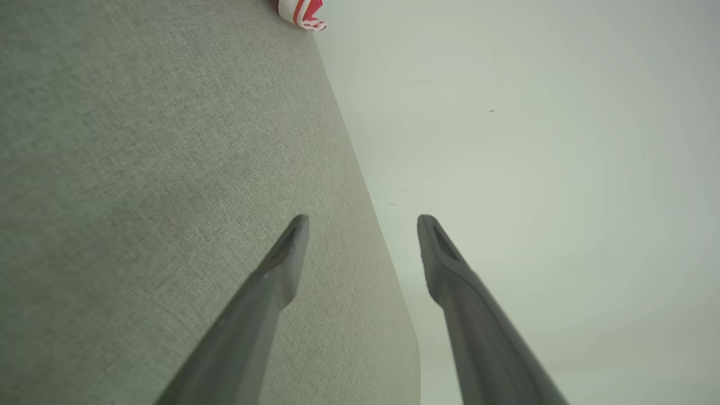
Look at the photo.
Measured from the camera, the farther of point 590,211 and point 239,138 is point 590,211.
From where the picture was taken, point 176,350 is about 12.1 centimeters away.
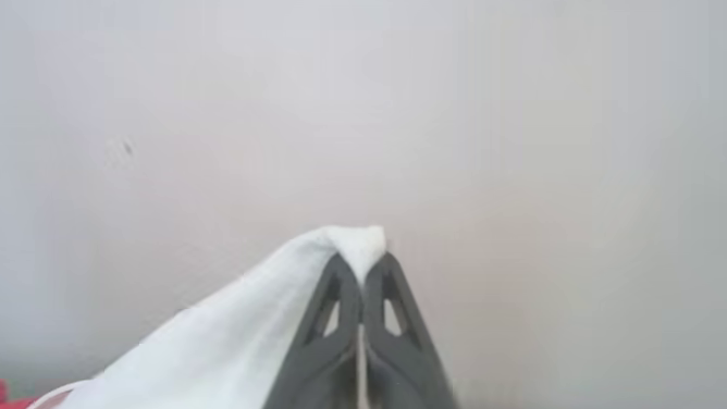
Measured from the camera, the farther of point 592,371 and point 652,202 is point 592,371.
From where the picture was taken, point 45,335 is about 63.5 centimeters away.
